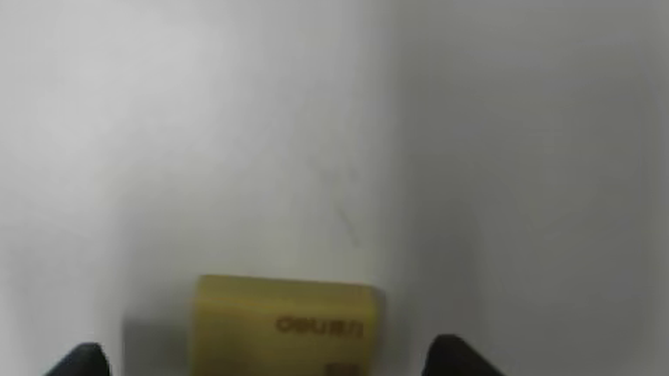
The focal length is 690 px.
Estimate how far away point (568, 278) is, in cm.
12.3
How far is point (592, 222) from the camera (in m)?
0.120
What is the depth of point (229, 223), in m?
0.119
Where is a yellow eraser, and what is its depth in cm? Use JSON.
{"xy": [278, 344], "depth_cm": 11.4}
